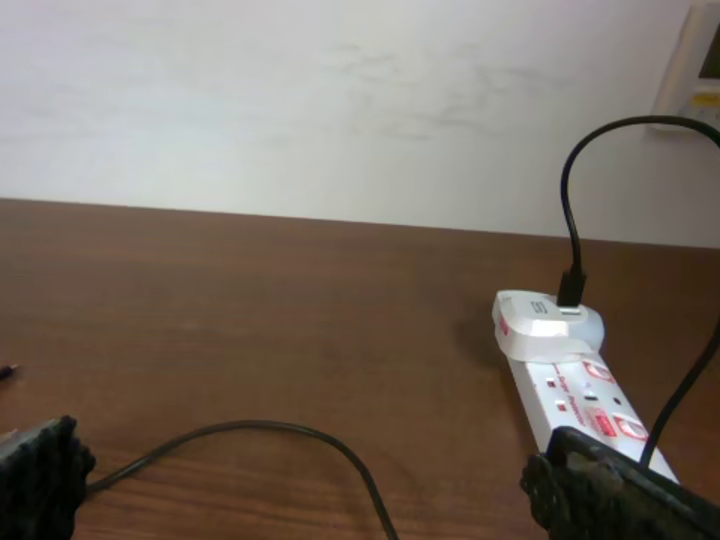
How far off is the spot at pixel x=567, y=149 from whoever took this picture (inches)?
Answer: The camera is 23.3 inches from the spot at pixel x=567, y=149.
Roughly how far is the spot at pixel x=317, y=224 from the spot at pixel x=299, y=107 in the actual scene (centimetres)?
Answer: Just about 14.4 centimetres.
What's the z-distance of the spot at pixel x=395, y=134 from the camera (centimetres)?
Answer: Looks like 58.1 centimetres.
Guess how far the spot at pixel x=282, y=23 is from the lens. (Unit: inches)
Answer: I'd say 20.6 inches.
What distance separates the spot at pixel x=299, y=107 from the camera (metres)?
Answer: The depth is 0.566 metres.
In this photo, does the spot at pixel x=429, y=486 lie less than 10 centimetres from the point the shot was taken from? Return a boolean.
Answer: False
